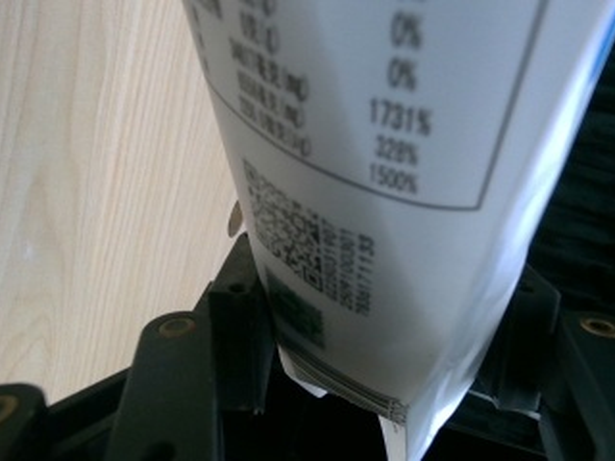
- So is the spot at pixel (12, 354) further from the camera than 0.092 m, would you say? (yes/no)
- Yes
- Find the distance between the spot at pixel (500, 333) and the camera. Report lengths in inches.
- 3.1 in
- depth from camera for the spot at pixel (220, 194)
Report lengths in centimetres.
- 38.9 cm
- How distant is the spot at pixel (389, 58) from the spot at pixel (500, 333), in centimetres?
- 6.0 cm
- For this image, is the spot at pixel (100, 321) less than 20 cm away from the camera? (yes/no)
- No
